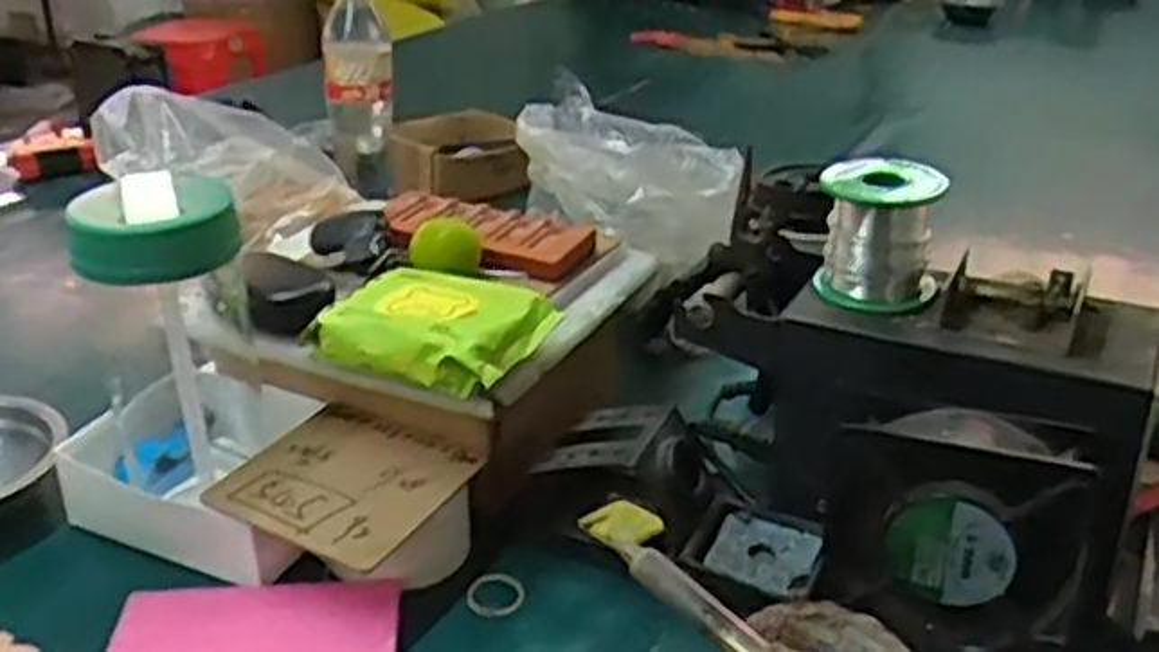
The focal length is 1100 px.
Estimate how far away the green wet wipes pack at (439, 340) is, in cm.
63.4
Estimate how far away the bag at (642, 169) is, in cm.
86.3
